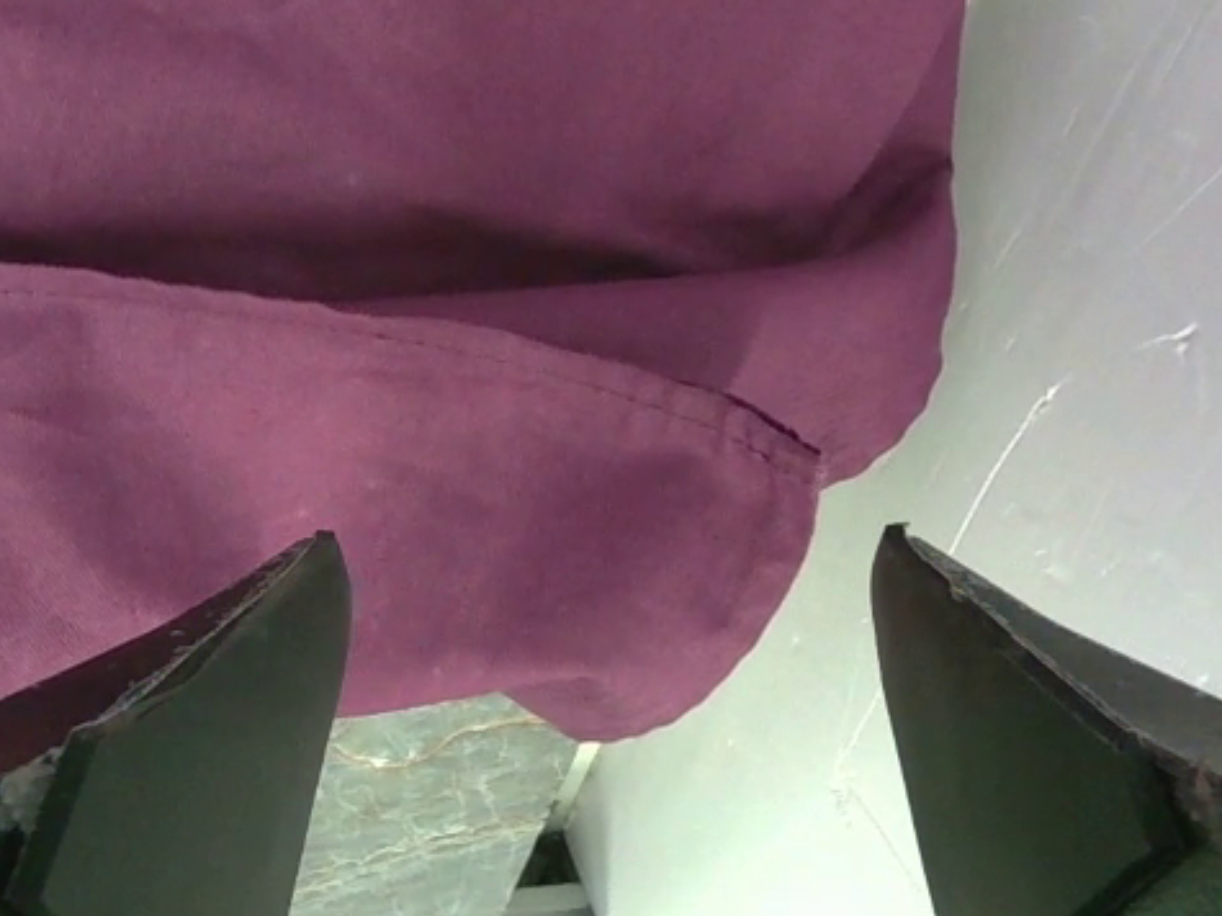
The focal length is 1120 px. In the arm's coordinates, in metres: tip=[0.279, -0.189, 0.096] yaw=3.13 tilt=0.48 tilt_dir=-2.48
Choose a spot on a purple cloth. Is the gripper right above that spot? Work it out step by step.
Purple cloth: pixel (189, 186)
Going straight down, the gripper lands at: (495, 375)
Offset right in the picture ≈ -0.041 m
Offset up in the picture ≈ 0.029 m
Picture right, in the arm's axes = (cos(yaw), sin(yaw)) = (cos(3.13), sin(3.13)) = (-1.000, 0.012)
Picture up, in the arm's axes = (-sin(yaw), cos(yaw)) = (-0.012, -1.000)
Move = offset right * picture right + offset up * picture up = -0.041 * (-1.000, 0.012) + 0.029 * (-0.012, -1.000) = (0.041, -0.029) m
Goal = tip + move = (0.279, -0.189) + (0.041, -0.029) = (0.320, -0.218) m
Distance to move = sqrt(0.041^2 + (-0.029)^2) = 0.050 m
Lined up (within 0.02 m)? 0.050 >= 0.02, so no
